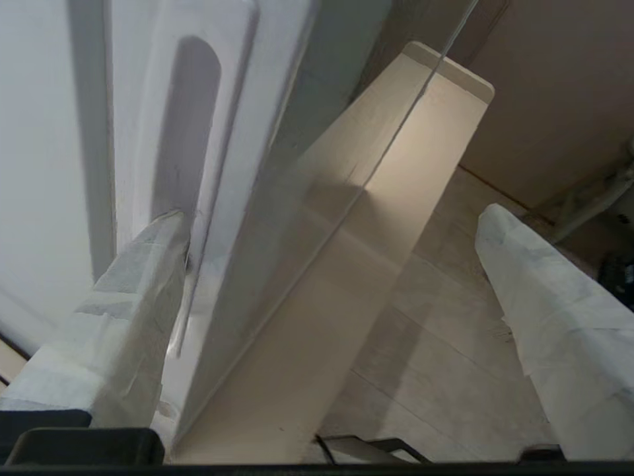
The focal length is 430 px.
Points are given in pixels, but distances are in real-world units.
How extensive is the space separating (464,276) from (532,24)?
1.024 meters

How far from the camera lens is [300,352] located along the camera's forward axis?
0.389 m

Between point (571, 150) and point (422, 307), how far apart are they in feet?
3.109

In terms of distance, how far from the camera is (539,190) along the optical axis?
6.678ft

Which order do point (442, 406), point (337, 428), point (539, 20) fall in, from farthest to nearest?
point (539, 20), point (442, 406), point (337, 428)

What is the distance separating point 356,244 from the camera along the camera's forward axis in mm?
499

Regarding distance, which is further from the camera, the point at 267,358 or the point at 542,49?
the point at 542,49

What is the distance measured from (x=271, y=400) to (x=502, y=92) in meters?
1.899

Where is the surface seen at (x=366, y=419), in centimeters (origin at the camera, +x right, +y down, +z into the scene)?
(15.2, 56.5, 133.8)

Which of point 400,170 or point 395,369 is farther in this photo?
point 395,369

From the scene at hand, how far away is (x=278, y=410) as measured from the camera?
34.8cm

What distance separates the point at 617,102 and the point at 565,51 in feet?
0.911

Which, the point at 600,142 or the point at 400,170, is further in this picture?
the point at 600,142

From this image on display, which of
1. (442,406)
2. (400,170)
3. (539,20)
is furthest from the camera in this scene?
(539,20)

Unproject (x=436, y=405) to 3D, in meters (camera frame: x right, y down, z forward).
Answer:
(0.403, 0.569, 1.471)

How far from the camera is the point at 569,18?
1640mm

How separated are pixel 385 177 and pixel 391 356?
3.442 feet

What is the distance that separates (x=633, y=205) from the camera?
1.556 metres

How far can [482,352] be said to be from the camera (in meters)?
1.688

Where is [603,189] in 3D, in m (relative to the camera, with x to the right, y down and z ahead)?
(1.067, -0.180, 1.655)

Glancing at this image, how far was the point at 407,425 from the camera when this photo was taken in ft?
4.544

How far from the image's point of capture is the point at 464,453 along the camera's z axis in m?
1.374

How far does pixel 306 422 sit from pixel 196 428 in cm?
8.9
